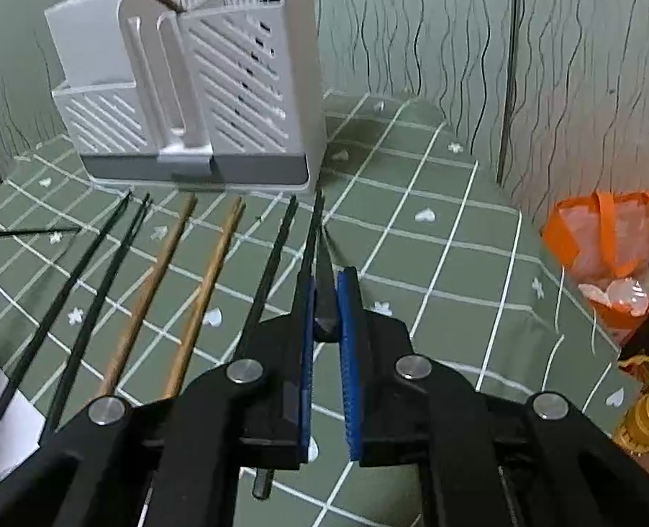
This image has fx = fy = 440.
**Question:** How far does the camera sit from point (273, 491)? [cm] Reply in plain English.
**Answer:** The depth of point (273, 491) is 20.6 centimeters.

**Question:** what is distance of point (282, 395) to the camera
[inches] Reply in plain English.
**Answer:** Measured from the camera, point (282, 395) is 3.3 inches away.

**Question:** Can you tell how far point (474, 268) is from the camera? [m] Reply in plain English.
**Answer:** Point (474, 268) appears at a camera distance of 0.291 meters.

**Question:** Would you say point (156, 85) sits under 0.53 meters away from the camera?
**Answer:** Yes.

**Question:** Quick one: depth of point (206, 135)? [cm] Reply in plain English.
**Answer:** Relative to the camera, point (206, 135) sits at a depth of 34.5 centimeters.

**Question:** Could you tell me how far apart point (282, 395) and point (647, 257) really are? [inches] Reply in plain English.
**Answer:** The actual distance between point (282, 395) and point (647, 257) is close to 27.0 inches.

